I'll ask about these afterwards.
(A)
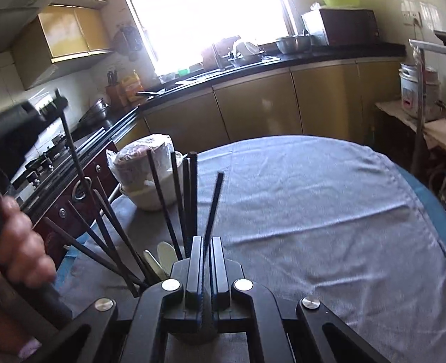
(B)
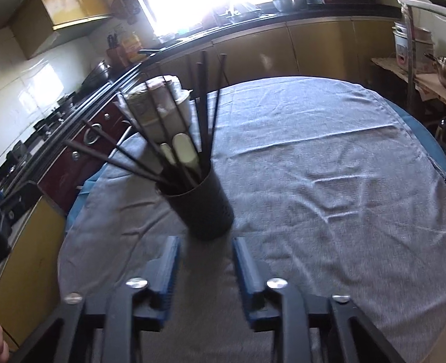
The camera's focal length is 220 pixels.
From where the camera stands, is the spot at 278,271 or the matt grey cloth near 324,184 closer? The spot at 278,271 is in front.
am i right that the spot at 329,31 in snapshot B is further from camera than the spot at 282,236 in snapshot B yep
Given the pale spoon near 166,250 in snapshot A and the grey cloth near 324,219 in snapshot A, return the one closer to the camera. The pale spoon is nearer.
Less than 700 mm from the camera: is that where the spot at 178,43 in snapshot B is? nope
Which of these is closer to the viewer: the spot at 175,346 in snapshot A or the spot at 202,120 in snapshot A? It's the spot at 175,346 in snapshot A.
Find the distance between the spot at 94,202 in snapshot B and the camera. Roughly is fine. It's 480 mm away.
